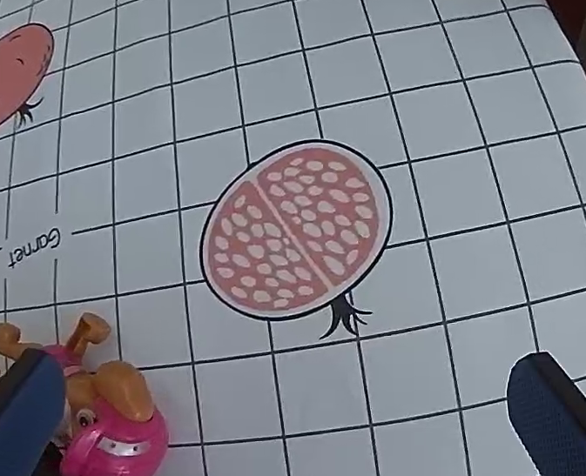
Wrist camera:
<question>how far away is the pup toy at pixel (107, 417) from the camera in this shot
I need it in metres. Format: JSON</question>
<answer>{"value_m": 0.153}</answer>
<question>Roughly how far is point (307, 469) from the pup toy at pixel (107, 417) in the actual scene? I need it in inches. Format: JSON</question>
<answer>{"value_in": 2.7}</answer>
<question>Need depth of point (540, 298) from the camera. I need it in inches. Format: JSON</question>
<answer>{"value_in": 6.6}</answer>
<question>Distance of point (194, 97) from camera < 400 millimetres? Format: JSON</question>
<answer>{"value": true}</answer>
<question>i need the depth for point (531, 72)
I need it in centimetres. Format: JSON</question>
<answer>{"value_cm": 18.9}</answer>
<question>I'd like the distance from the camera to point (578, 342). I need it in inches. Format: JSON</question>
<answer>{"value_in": 6.3}</answer>
